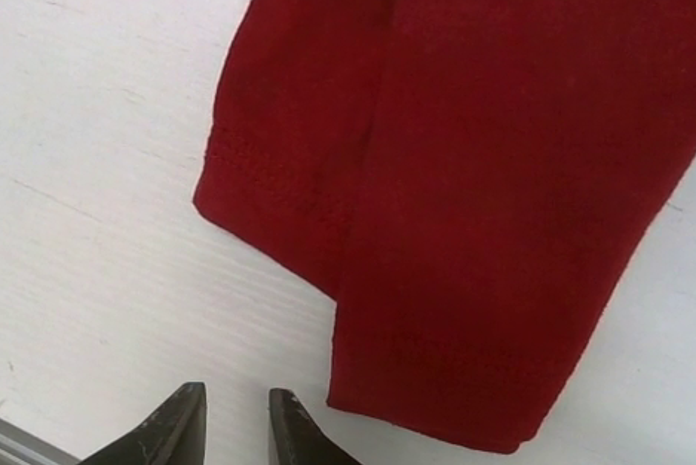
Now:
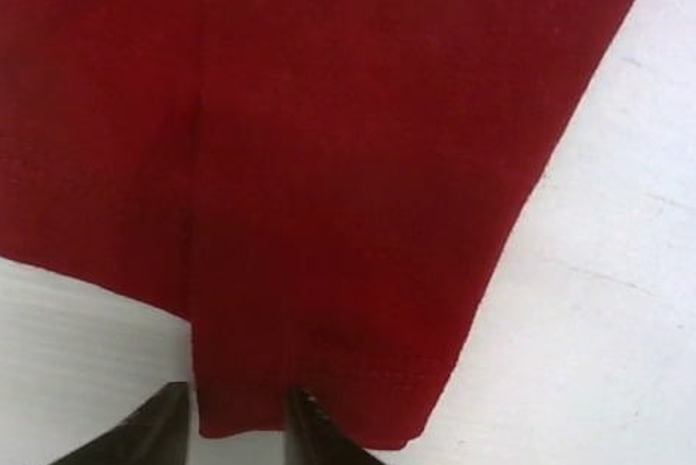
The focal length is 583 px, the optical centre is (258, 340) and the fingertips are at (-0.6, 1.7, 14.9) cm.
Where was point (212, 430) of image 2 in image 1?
[337, 401]
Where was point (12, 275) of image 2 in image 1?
[211, 242]
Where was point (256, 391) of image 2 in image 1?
[384, 368]
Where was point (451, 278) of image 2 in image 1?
[575, 288]
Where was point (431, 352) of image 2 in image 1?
[547, 354]
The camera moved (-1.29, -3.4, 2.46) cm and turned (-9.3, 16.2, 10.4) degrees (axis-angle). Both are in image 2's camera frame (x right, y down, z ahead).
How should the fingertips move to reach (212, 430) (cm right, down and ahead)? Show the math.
In image 1: (337, 401)
Lens distortion: small
Corrected for the turn = (337, 401) rotated by (9.3, -16.2, -10.4) degrees = (173, 306)
Shift in y = 306 - 430 = -124 px
Pixels from centre = 306 - 340 = -34 px
Depth = (focal length * move down - pixels from centre * move ahead) / shift = (583 * (-3.4) - (-34) * 2.46) / (-124) = (-1982.2 - (-83.64)) / (-124) = -1898.56 / (-124) = 15.3 cm
Right of the camera = (x - centre x) * depth / focal length = (212 - 258) * 15.3 / 583 = -1.2 cm
Down from the camera = (y - centre y) * depth / focal length = (430 - 340) * 15.3 / 583 = 2.4 cm
Offset = (right, down, depth) - fingertips = (-1.2, 2.4, 15.3) - (-0.6, 1.7, 14.9) = (-0.6, 0.7, 0.4) cm
Is that point where the fingertips would close? yes
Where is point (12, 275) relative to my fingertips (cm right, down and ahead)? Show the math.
In image 1: (211, 242)
Lens distortion: small
Corrected for the turn = (211, 242) rotated by (9.3, -16.2, -10.4) degrees = (2, 158)
Shift in y = 158 - 275 = -117 px
Pixels from centre = 158 - 340 = -182 px
Depth = (focal length * move down - pixels from centre * move ahead) / shift = (583 * (-3.4) - (-182) * 2.46) / (-117) = (-1982.2 - (-447.72)) / (-117) = -1534.48 / (-117) = 13.1 cm
Right of the camera = (x - centre x) * depth / focal length = (12 - 258) * 13.1 / 583 = -5.5 cm
Down from the camera = (y - centre y) * depth / focal length = (275 - 340) * 13.1 / 583 = -1.5 cm
Offset = (right, down, depth) - fingertips = (-5.5, -1.5, 13.1) - (-0.6, 1.7, 14.9) = (-4.9, -3.2, -1.8) cm
Is that point where the fingertips would close? no
